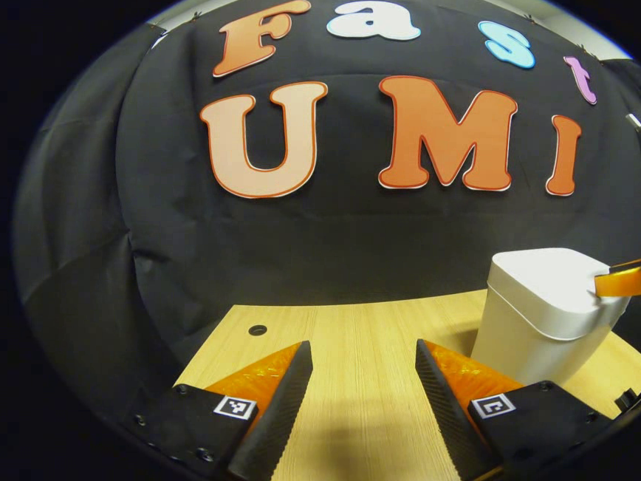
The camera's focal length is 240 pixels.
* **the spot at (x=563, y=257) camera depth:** 10.7 in
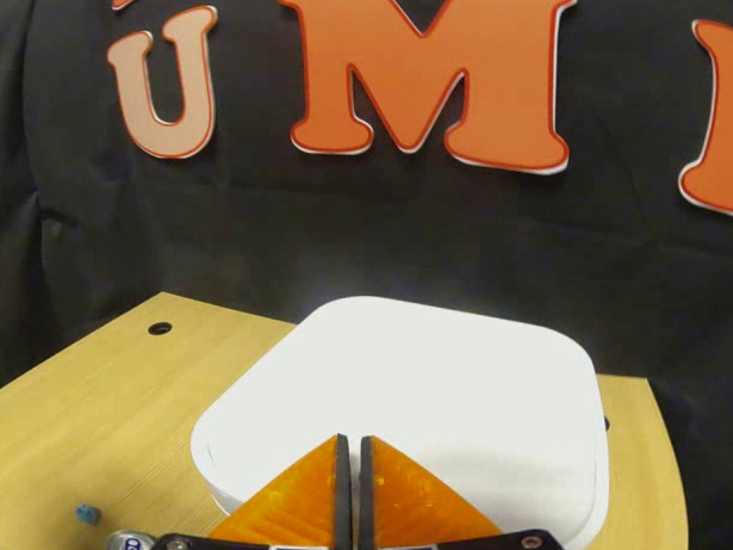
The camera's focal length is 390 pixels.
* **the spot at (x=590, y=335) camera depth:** 18.9 in
